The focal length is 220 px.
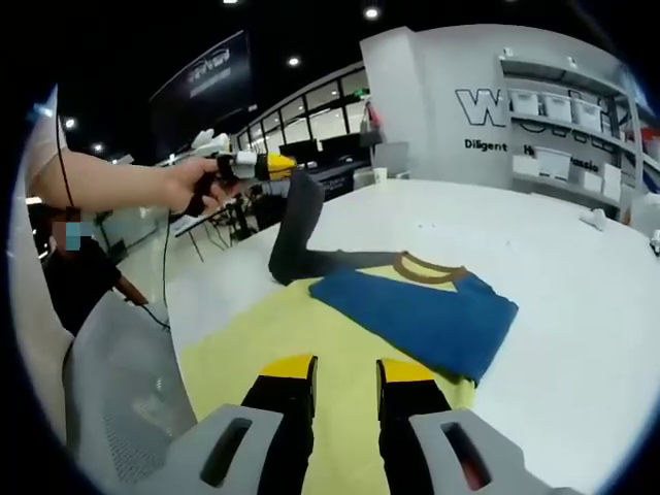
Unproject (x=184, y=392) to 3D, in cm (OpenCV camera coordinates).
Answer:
(-22.4, 19.1, 20.5)

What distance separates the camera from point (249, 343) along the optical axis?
0.281 metres

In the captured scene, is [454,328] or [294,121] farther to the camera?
[294,121]

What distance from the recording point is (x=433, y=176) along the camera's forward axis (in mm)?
2388

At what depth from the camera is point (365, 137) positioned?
2454mm

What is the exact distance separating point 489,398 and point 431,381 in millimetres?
161

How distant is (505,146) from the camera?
1.684m

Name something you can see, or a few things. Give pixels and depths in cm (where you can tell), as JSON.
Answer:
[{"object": "yellow template", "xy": [299, 331], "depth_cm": 29.2}, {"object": "tan collar", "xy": [429, 270], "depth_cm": 35.7}, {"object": "bare forearm", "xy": [103, 186]}, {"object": "sleeve", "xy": [293, 232], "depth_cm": 37.5}]

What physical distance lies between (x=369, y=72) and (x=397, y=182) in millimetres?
2219

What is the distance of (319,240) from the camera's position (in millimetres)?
557

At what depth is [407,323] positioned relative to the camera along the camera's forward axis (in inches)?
10.51

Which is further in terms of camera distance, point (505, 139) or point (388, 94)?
point (388, 94)

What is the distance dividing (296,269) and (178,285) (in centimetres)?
37.5

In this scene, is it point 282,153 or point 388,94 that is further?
point 282,153

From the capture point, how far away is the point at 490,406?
14.0cm

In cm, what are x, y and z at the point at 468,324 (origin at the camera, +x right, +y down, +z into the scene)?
(16.2, 8.4, 23.6)

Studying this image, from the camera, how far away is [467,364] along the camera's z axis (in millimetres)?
184

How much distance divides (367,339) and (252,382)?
0.156 m
